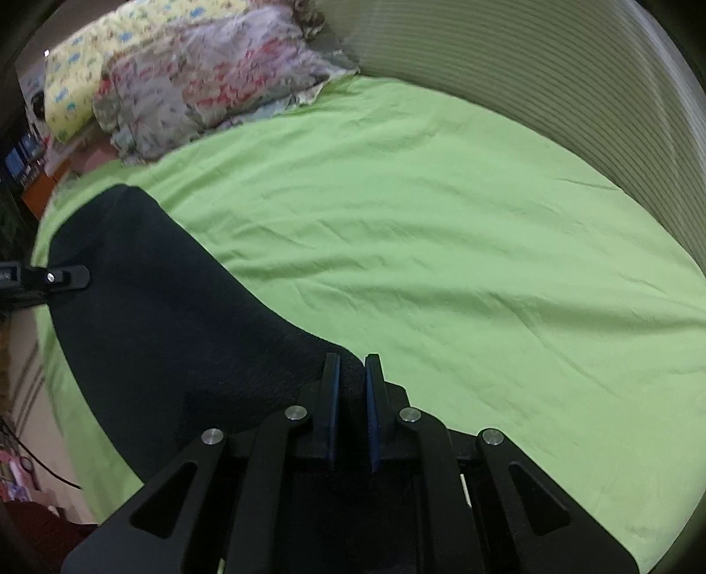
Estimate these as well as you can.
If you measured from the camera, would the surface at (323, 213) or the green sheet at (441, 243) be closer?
The green sheet at (441, 243)
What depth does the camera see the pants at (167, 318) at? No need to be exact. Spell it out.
Six inches
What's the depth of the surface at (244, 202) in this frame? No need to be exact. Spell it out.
Nine inches
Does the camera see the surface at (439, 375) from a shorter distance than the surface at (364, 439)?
Nope
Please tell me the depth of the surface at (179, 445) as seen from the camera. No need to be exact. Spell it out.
Four inches
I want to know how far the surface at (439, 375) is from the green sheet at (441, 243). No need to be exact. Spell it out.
Three inches
